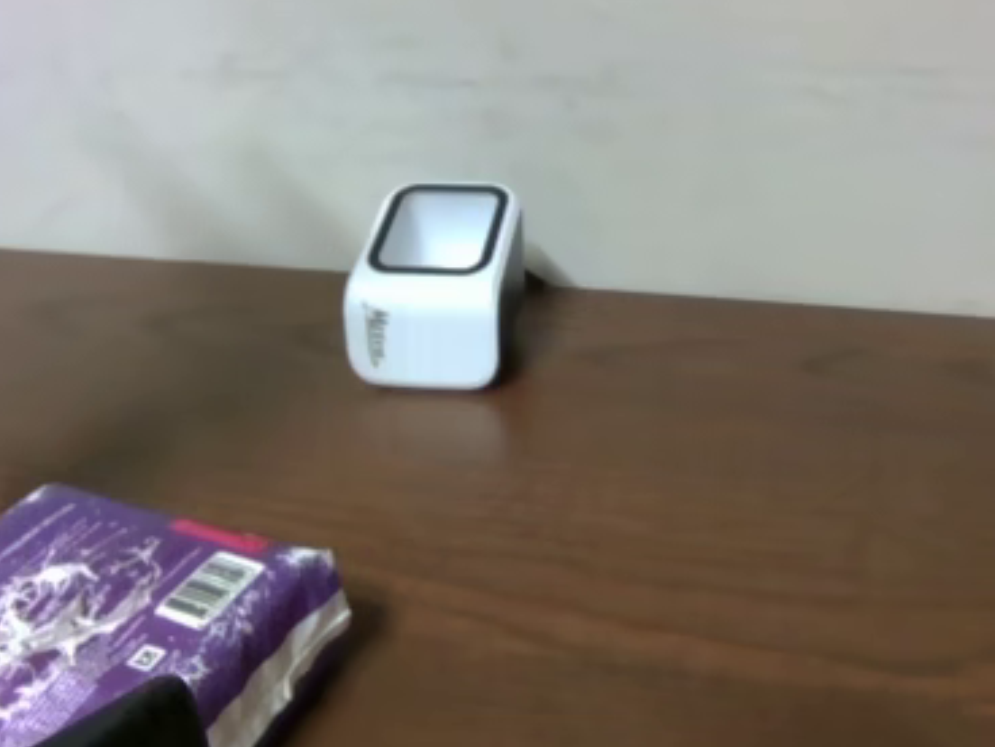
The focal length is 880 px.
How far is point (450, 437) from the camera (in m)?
0.460
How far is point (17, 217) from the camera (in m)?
0.686
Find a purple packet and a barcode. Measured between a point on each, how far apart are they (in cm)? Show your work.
Purple packet: at (93, 596), depth ≈ 26.5 cm
Barcode: at (225, 575), depth ≈ 28.1 cm
Difference across the image ≈ 3.4 cm
Depth difference = 28.1 - 26.5 = 1.6 cm
Distance = sqrt(difference across the image^2 + depth difference^2) = sqrt(3.4^2 + 1.6^2) = 3.8 cm
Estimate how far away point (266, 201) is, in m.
0.637
